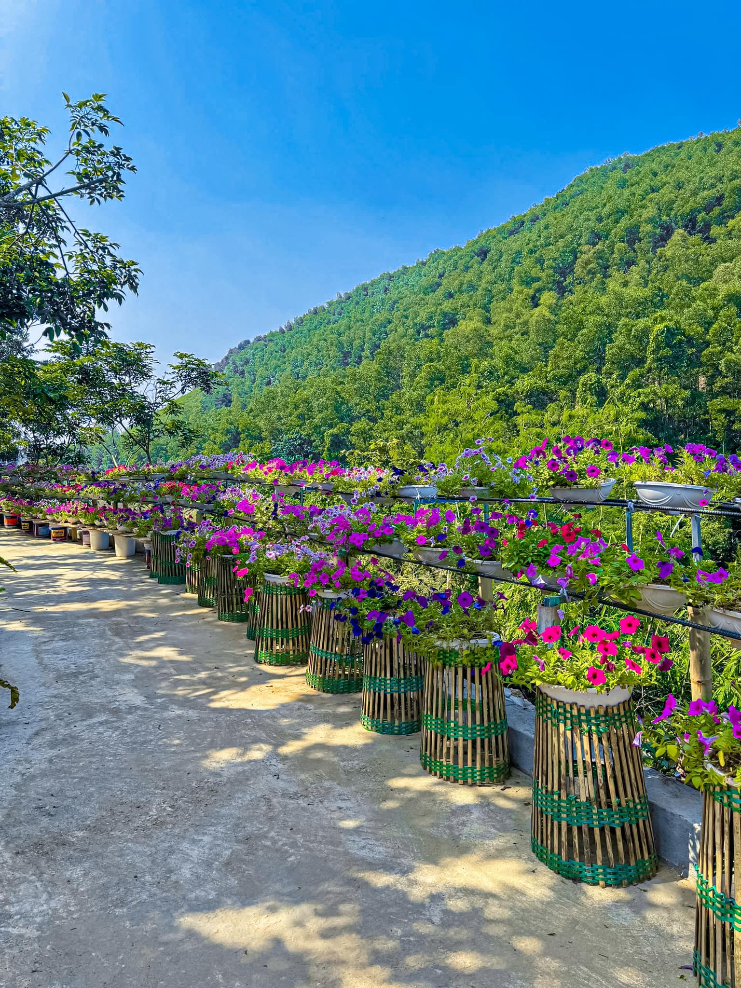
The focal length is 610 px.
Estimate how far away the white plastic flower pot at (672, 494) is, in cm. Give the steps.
Opposite edges: (636, 491), (710, 498)
Real size ≈ 27.9 cm
Size in pixels = sqrt((710 - 636)^2 + (498 - 491)^2) = 74 px
Depth = focal length * real size / size in pixels = 610 * 27.9 / 74 = 230.0 cm
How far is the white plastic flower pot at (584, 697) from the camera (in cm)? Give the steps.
Opposite edges: (539, 689), (630, 693)
Real size ≈ 33.3 cm
Size in pixels = sqrt((630 - 539)^2 + (693 - 689)^2) = 91 px
Depth = focal length * real size / size in pixels = 610 * 33.3 / 91 = 223.2 cm
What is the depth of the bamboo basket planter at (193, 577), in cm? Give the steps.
Opposite edges: (192, 565), (191, 593)
Real size ≈ 34.5 cm
Size in pixels = sqrt((192 - 191)^2 + (593 - 565)^2) = 28 px
Depth = focal length * real size / size in pixels = 610 * 34.5 / 28 = 751.6 cm
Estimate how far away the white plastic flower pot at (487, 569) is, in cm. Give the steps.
Opposite edges: (467, 559), (513, 577)
Real size ≈ 25.4 cm
Size in pixels = sqrt((513 - 467)^2 + (577 - 559)^2) = 49 px
Depth = focal length * real size / size in pixels = 610 * 25.4 / 49 = 316.2 cm
